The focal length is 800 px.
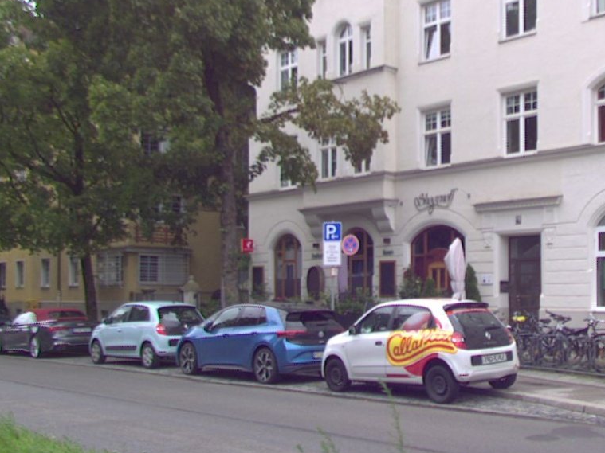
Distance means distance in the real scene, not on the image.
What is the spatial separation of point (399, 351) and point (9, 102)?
18.7 meters

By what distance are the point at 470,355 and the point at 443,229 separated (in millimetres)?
13846

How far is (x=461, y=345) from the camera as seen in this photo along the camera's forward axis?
11718mm

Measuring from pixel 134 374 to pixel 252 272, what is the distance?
14099mm

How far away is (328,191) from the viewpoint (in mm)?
28761

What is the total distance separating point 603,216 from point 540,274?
8.14 ft

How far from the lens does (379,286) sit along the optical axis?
1066 inches

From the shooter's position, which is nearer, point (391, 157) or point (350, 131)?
point (350, 131)

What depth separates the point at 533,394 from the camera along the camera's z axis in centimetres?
1211

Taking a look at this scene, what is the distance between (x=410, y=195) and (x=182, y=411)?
15.9 meters

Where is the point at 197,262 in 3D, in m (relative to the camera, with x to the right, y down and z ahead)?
(-5.34, 1.88, 43.50)

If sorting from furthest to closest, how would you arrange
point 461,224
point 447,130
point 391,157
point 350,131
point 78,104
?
point 447,130, point 391,157, point 461,224, point 78,104, point 350,131

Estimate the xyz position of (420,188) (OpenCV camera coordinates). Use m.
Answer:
(3.89, -1.22, 25.90)

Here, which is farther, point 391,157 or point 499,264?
point 391,157

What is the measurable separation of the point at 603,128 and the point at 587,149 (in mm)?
1203

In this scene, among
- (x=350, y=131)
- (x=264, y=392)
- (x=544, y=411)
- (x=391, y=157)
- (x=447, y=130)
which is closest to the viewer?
(x=544, y=411)

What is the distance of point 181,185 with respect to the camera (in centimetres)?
2293

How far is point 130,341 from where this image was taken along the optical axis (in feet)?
64.8

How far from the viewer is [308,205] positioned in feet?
97.0

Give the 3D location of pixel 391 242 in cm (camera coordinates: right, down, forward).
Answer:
(307, 51, 2671)

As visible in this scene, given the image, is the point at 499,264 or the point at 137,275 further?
the point at 137,275

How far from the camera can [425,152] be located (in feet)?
85.9

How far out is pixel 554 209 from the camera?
21.7m
